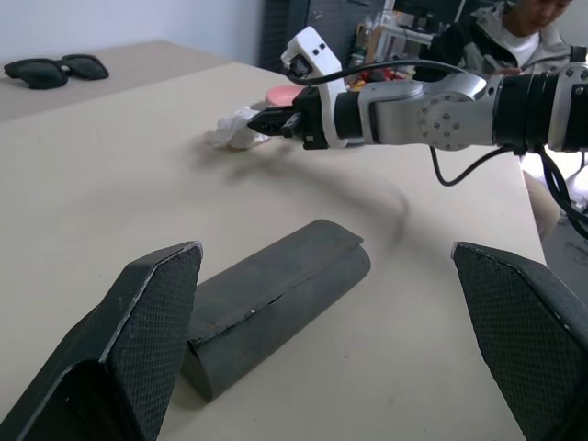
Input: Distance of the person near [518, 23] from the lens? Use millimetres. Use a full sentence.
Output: In this image, the depth of the person near [518, 23] is roughly 1122 mm.
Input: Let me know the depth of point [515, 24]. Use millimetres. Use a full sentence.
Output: The distance from the camera to point [515, 24] is 1129 mm.
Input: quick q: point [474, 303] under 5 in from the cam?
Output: Yes.
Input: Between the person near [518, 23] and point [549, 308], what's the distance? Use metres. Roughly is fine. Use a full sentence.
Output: distance from the person near [518, 23] to point [549, 308] is roughly 1.40 m
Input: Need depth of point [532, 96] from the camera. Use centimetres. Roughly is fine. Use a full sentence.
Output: Point [532, 96] is at a depth of 28 cm.
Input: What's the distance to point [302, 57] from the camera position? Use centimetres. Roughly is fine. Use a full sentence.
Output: Along the camera's viewing axis, point [302, 57] is 35 cm out.
